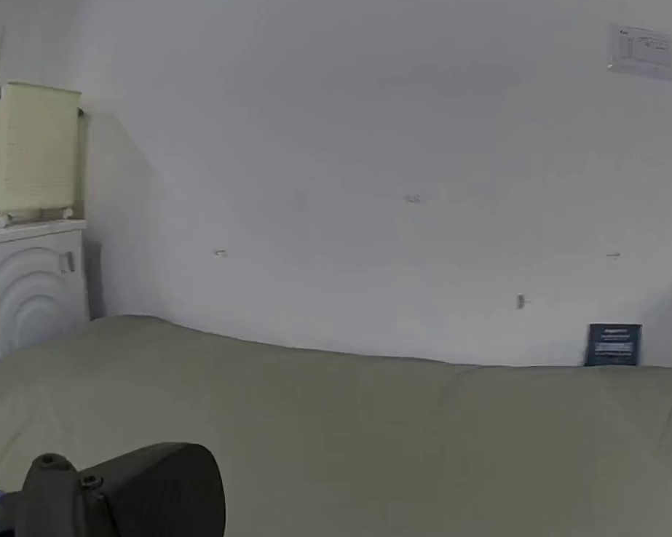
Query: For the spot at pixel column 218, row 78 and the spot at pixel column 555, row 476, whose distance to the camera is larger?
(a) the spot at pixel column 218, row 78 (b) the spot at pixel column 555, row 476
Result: a
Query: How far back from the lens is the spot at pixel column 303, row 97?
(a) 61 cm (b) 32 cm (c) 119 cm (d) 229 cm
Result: c
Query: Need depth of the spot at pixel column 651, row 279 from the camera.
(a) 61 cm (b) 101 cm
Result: b
